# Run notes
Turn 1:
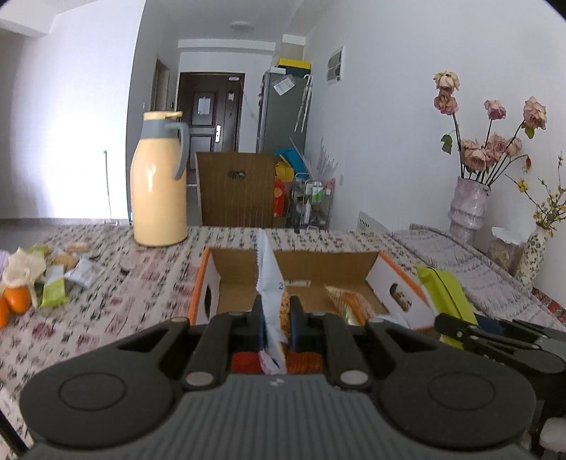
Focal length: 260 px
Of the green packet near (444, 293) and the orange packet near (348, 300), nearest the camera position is the green packet.
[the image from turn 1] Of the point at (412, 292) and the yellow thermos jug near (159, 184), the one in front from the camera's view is the point at (412, 292).
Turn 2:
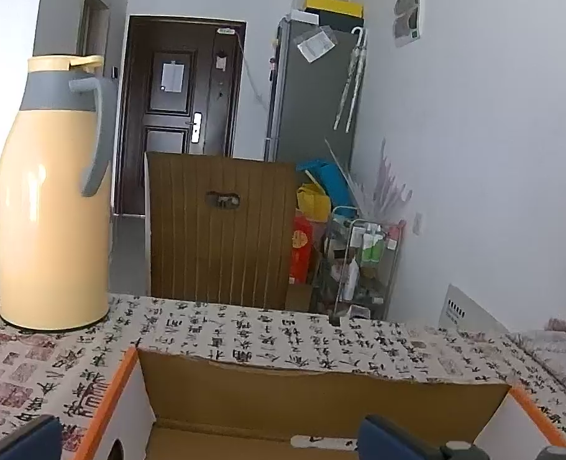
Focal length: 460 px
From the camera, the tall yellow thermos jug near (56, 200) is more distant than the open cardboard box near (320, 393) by 10.1 centimeters.
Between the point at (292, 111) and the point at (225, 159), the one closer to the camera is the point at (225, 159).
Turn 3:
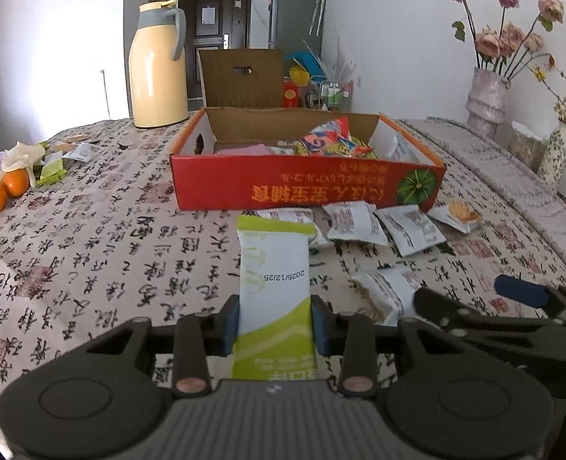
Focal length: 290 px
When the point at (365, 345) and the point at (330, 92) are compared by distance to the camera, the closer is the point at (365, 345).
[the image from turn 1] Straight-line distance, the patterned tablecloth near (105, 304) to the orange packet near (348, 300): 39.0 centimeters.
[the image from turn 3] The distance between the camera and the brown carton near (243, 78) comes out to 113.2 centimeters.
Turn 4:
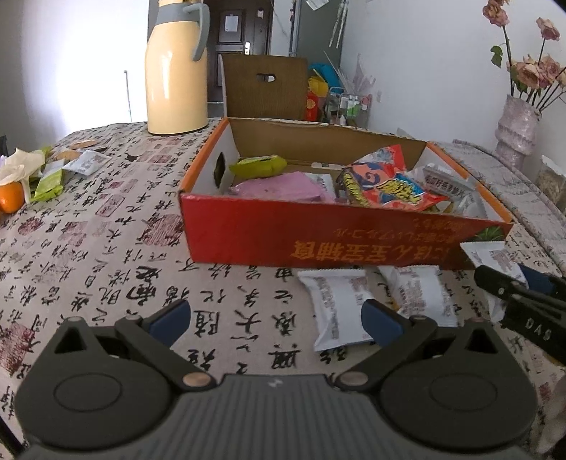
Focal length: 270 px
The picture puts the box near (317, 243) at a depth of 20.9 centimeters.
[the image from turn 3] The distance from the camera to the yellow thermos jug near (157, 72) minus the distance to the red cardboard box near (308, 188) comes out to 20.7 centimeters.
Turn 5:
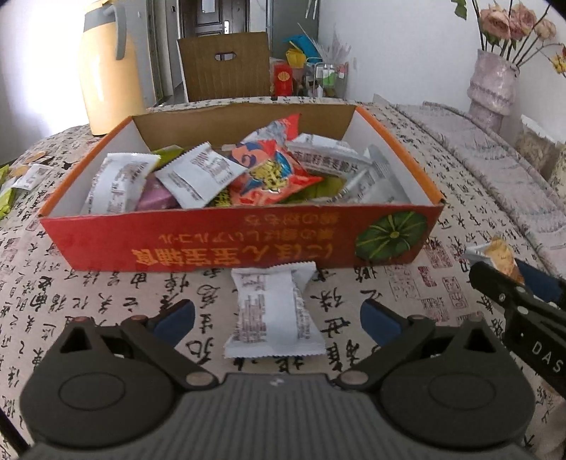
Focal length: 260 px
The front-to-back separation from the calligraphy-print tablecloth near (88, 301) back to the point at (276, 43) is 211.3 centimeters.
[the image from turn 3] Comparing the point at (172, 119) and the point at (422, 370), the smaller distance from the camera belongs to the point at (422, 370).
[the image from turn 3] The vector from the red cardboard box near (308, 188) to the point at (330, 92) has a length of 185.2 centimeters.
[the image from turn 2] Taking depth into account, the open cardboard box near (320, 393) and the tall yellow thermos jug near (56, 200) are 32.2 centimeters apart.
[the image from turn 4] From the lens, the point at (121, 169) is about 36.2 centimeters away.
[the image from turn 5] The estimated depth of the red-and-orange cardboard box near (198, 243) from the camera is 17.6 centimeters.
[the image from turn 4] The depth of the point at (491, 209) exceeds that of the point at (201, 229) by 4.1 centimeters.
